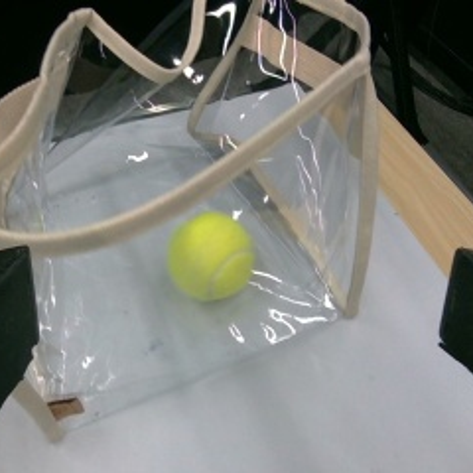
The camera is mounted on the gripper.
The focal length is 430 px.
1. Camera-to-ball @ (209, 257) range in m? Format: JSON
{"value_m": 0.332}
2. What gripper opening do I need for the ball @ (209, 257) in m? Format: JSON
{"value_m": 0.070}
